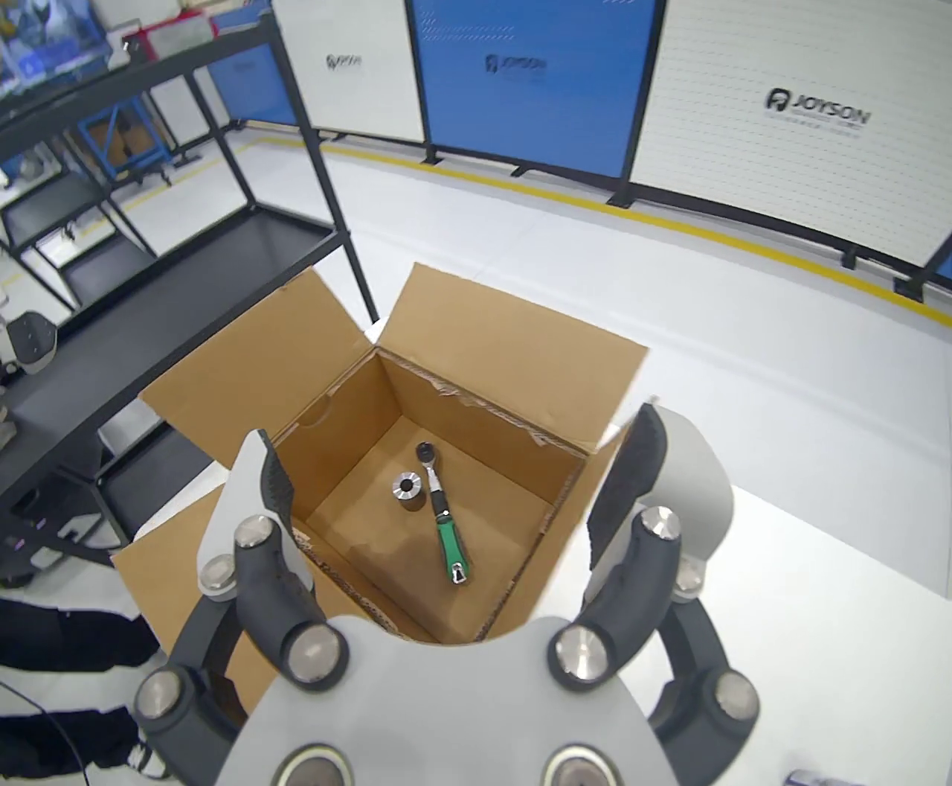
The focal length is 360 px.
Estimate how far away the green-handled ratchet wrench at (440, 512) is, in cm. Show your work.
Real size ≈ 18.6 cm
Endpoints: (420, 443), (462, 584)
Size in pixels = √((462 − 420)² + (584 − 443)²) = 147 px
Depth = focal length × real size / size in pixels = 360 × 18.6 / 147 = 45.6 cm
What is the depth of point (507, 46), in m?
1.925
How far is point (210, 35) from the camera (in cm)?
51.1
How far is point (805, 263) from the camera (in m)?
1.615
